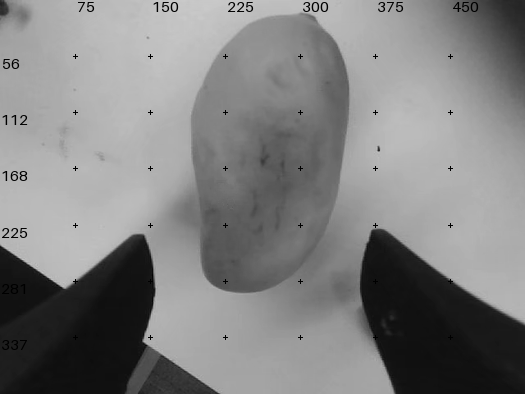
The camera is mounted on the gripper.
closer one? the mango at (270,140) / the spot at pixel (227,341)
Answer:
The mango at (270,140).
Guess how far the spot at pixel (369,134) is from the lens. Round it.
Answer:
8 in.
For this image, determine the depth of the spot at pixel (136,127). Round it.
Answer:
7 in.
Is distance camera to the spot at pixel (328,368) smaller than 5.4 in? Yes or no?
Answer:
No.
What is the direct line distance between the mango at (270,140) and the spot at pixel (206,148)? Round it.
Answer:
1 in.
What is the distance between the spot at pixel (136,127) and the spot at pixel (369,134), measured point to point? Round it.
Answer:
4 in.
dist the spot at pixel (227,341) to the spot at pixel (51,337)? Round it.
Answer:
7 in.
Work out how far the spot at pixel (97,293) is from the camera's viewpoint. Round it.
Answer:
3 in.
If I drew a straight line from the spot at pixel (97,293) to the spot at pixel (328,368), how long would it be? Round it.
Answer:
8 in.
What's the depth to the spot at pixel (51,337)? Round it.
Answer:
3 in.
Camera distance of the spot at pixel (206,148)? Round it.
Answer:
6 in.
